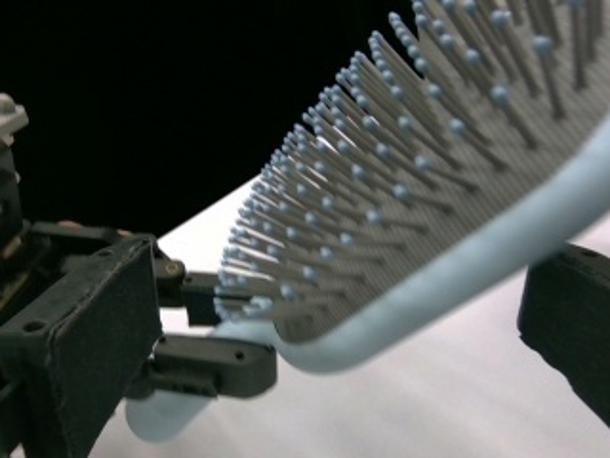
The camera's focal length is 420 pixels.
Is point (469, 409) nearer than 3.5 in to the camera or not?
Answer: nope
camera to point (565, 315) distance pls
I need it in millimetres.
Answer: Roughly 83 mm from the viewpoint.
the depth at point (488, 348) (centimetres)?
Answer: 22.9 cm.
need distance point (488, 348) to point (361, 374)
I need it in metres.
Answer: I'd say 0.073 m.
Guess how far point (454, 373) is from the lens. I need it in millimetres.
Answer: Roughly 224 mm.
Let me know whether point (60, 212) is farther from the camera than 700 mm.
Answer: yep
